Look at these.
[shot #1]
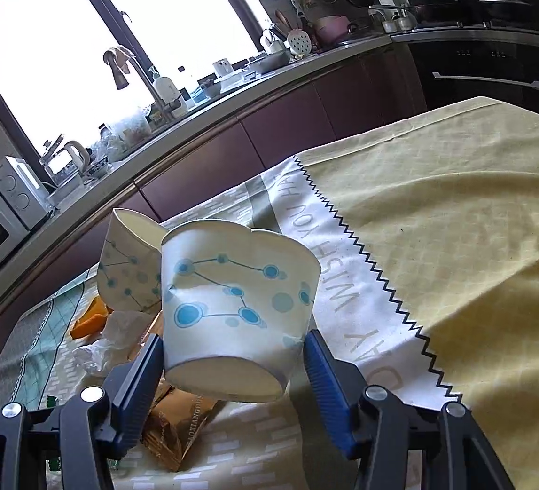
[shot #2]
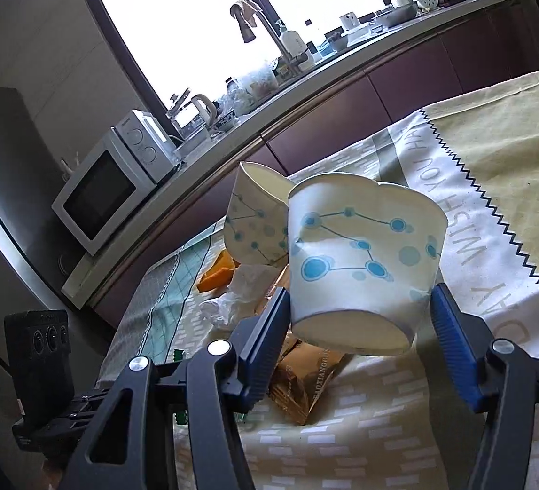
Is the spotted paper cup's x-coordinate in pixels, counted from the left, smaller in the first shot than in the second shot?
Yes

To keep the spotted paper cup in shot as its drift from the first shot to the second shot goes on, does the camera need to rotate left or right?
Right

